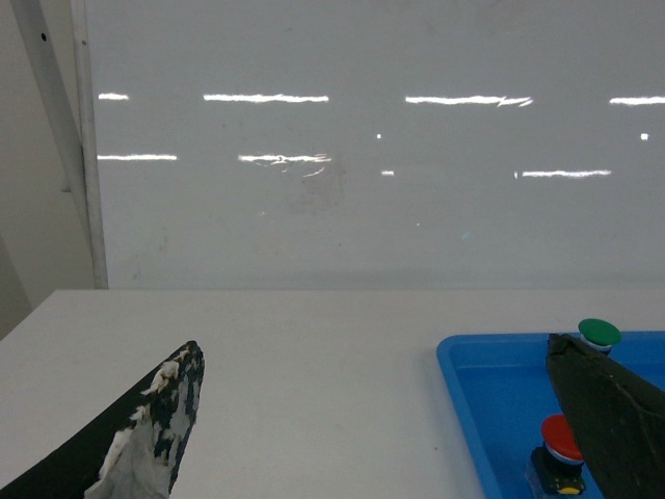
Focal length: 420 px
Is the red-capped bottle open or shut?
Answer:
Shut, with its cap on.
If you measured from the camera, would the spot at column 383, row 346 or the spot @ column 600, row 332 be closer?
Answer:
spot @ column 600, row 332
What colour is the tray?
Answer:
The tray is blue.
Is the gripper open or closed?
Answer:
The gripper is open.
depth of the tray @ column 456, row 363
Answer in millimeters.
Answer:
466
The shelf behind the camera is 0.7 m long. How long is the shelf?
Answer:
The shelf is 0.7 m long.
